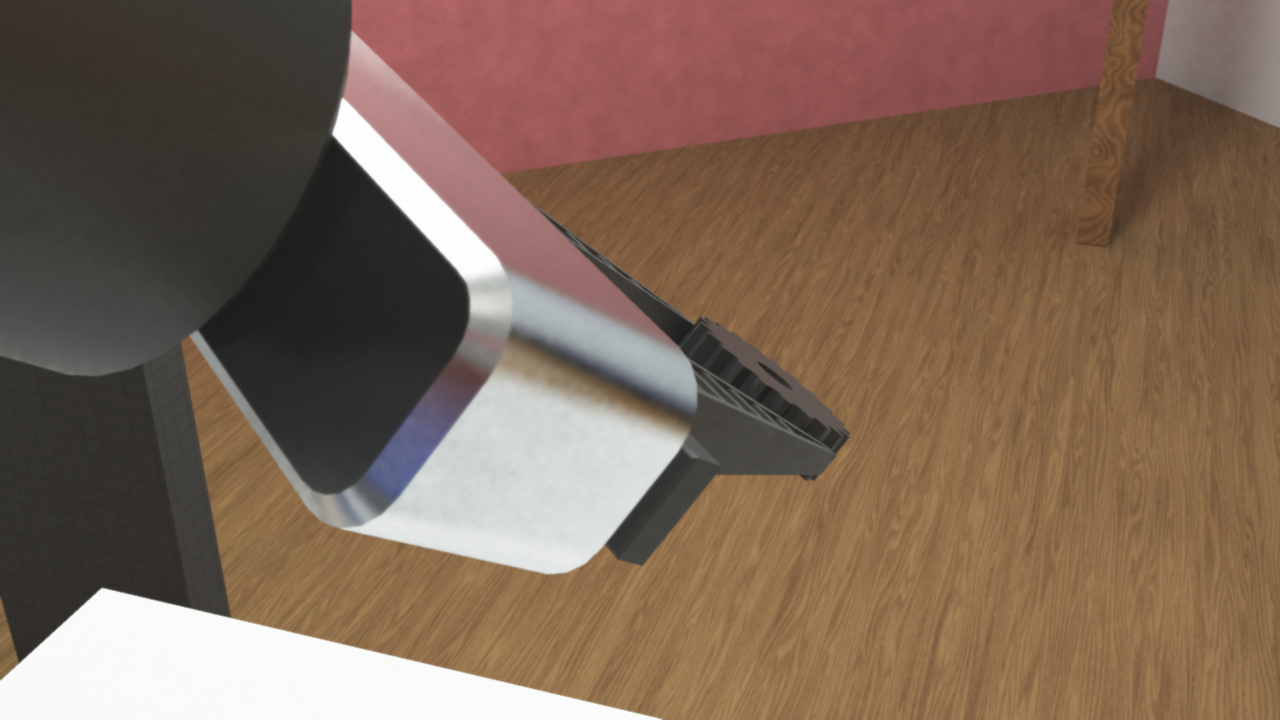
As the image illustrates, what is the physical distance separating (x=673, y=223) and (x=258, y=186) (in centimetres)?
294.2

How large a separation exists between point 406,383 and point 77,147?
0.113 feet

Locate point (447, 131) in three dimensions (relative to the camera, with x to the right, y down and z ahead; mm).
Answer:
(-24, -29, 178)

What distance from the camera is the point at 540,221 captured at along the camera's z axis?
16.5 cm

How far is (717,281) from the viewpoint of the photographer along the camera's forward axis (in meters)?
2.800

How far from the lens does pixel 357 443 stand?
129 mm

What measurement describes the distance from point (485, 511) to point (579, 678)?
1.683m

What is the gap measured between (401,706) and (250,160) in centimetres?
34.3

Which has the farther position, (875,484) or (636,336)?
(875,484)

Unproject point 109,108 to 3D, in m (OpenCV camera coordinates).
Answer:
(-0.045, -0.021, 0.120)

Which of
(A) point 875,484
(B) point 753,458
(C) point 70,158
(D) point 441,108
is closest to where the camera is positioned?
(C) point 70,158

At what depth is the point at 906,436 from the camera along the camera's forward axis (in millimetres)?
2279

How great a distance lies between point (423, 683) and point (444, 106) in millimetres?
2856

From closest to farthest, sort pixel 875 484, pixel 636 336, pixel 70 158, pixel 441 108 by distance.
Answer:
1. pixel 70 158
2. pixel 636 336
3. pixel 875 484
4. pixel 441 108

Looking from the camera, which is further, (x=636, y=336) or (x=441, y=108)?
(x=441, y=108)

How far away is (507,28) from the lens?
3.181 metres

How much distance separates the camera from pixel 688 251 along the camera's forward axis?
292.9 centimetres

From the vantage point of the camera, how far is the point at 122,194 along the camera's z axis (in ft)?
0.411

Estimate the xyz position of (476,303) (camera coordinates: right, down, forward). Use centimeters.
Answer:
(-1.5, -0.5, 12.6)

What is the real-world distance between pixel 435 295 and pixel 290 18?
0.031m

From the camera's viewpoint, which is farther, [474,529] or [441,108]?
[441,108]

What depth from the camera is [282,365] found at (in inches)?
5.42

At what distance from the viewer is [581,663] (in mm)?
1799
